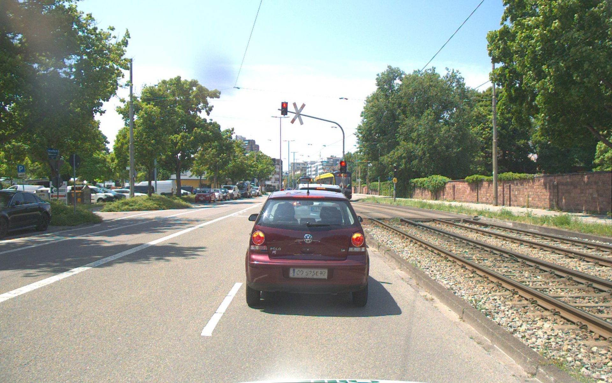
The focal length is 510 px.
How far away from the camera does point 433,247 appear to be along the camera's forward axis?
13.4 meters

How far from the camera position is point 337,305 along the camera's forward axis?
6.50 metres

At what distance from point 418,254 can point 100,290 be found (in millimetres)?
7576

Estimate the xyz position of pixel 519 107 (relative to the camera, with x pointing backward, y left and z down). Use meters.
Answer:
(-28.35, -11.49, -4.26)

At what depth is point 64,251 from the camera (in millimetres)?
12432

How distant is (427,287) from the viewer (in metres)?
8.29

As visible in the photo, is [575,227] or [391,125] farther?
[391,125]

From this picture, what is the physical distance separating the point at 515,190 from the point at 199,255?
29.4 meters

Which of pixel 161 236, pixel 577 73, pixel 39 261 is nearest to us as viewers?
pixel 39 261

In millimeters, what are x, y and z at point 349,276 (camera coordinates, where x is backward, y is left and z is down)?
(-6260, -473, 1018)

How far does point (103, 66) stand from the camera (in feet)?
78.7

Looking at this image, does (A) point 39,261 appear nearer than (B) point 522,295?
No

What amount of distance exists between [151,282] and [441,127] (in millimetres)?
64380

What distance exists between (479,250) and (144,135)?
32476 millimetres

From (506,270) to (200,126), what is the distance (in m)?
45.5

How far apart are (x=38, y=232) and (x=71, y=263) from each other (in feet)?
34.4

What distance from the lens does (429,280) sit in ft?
27.6

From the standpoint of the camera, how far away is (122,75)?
2554 centimetres

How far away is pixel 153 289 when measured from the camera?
775cm

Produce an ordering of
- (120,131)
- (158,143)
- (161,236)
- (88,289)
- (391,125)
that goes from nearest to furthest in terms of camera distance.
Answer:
(88,289) < (161,236) < (158,143) < (120,131) < (391,125)

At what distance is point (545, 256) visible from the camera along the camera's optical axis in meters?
12.0

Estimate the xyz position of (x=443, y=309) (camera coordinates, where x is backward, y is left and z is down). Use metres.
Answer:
(-6.84, -1.76, 1.53)

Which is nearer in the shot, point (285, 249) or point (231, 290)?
point (285, 249)
